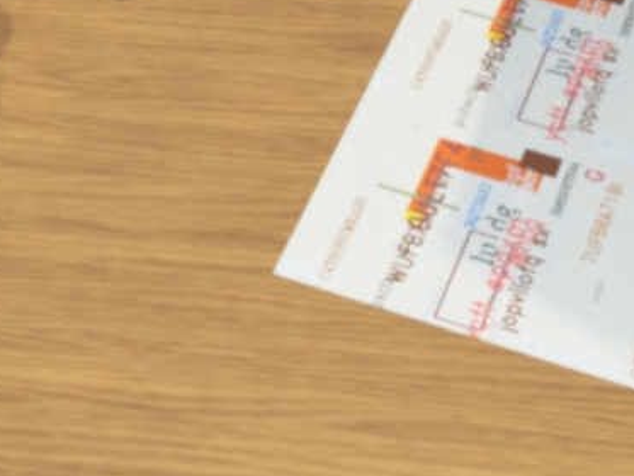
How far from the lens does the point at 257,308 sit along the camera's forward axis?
0.65 metres

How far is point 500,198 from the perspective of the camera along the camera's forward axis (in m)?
0.69

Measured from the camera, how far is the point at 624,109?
2.403ft

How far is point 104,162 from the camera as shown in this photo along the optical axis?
27.06 inches
